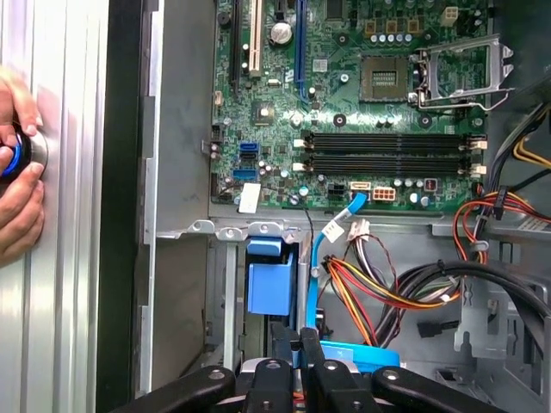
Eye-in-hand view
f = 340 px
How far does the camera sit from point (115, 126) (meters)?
0.171m
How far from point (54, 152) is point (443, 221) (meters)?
0.408m
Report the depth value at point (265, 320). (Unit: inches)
7.2in
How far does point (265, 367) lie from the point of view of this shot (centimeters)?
11.1cm
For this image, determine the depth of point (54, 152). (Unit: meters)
0.370m
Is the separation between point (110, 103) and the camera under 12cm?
no
